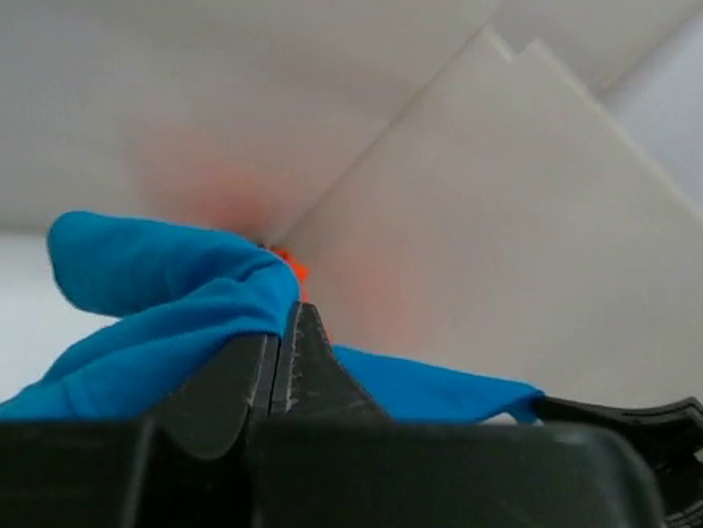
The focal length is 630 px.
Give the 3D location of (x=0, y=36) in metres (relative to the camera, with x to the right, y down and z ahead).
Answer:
(-0.314, -0.204, 0.531)

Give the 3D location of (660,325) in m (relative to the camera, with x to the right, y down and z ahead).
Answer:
(0.375, 0.074, 0.789)

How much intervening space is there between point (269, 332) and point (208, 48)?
630mm

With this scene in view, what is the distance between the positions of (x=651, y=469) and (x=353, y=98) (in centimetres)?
61.6

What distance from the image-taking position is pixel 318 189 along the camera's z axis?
108.2 centimetres

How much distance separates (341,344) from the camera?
1099mm

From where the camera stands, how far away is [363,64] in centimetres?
85.3

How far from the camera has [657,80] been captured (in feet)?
3.754

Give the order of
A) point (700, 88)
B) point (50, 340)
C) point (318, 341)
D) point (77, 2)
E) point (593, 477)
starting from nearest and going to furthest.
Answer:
1. point (593, 477)
2. point (318, 341)
3. point (77, 2)
4. point (50, 340)
5. point (700, 88)

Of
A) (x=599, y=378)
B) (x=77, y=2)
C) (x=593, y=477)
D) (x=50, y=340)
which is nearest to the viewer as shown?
(x=593, y=477)

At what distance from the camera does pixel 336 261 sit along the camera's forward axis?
1.112 metres

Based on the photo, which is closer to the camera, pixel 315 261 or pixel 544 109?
pixel 544 109

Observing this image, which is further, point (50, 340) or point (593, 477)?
point (50, 340)

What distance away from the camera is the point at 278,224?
110.6 cm

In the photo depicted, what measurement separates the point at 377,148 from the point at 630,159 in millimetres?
401

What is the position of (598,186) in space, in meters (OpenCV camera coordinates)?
(0.321, -0.102, 0.835)

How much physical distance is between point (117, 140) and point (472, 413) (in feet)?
1.666

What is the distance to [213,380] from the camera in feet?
0.311

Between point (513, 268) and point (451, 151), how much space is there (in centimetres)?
20.6

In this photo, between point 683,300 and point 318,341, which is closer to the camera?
point 318,341

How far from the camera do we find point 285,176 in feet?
3.246

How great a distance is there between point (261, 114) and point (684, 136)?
0.755m

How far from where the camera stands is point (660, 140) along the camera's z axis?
44.82 inches
